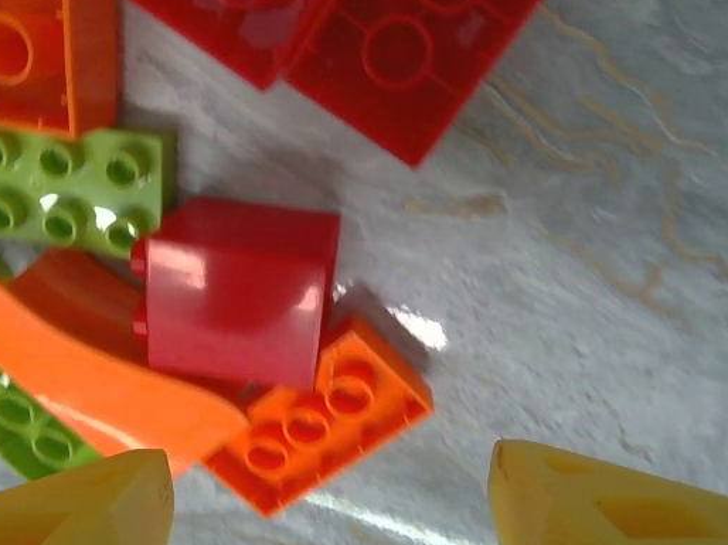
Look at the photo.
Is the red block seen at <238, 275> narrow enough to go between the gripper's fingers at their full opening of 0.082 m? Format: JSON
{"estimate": true}
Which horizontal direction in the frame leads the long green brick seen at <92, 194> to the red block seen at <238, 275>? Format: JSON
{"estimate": "right"}
